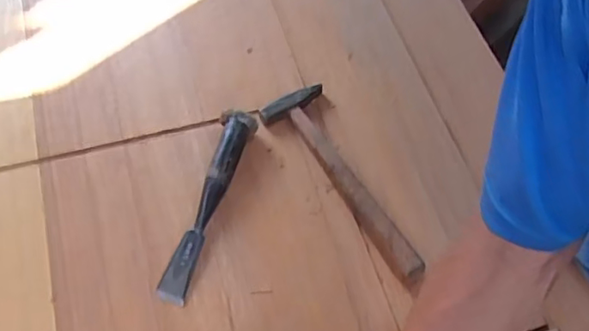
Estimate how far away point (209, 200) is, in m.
0.66
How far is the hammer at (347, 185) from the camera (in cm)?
70.3
